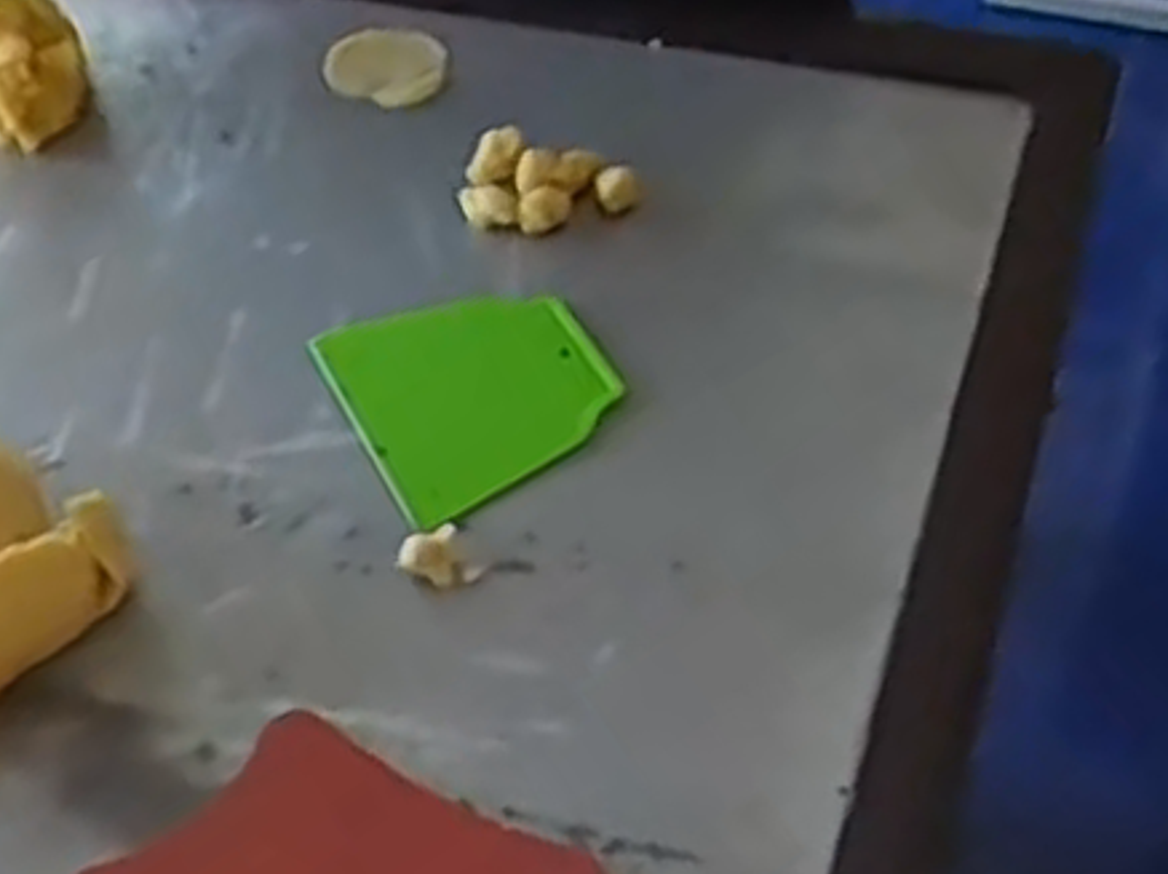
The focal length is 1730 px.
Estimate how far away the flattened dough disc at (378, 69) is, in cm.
87.4
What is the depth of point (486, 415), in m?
0.712
